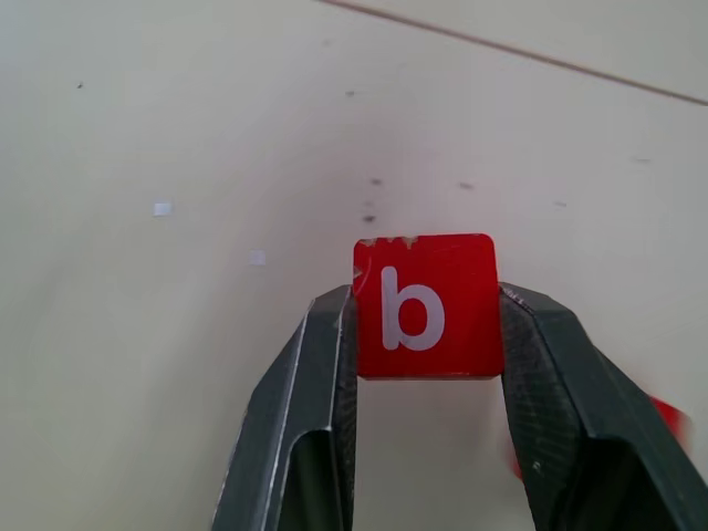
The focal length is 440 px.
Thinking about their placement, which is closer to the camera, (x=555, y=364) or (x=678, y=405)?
(x=555, y=364)

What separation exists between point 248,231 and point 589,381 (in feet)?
0.295

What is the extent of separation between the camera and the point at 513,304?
3.33 inches

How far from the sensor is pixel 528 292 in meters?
0.088

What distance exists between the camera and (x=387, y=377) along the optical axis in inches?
3.73

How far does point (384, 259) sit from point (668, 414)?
0.223ft

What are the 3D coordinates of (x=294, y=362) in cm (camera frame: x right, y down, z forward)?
(-0.9, 1.6, 7.0)

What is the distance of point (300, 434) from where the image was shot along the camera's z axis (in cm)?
6.1

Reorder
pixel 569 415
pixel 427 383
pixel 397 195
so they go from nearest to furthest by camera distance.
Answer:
pixel 569 415 < pixel 427 383 < pixel 397 195

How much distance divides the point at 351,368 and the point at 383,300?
2.7 centimetres

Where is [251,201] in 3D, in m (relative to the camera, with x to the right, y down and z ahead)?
(-0.028, -0.018, 0.126)

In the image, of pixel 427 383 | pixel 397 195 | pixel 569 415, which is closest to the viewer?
pixel 569 415

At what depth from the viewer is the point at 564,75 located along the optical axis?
145 millimetres

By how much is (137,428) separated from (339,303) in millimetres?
60

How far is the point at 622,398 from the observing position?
0.198 feet

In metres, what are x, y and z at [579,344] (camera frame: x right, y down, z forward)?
(0.036, 0.013, 0.068)

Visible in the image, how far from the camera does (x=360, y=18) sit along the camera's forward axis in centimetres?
15.3

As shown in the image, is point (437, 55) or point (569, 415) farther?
point (437, 55)

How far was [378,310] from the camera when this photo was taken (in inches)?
3.93

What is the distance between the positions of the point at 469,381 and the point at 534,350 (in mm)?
28

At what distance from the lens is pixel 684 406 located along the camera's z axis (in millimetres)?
97

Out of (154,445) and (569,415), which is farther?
(154,445)
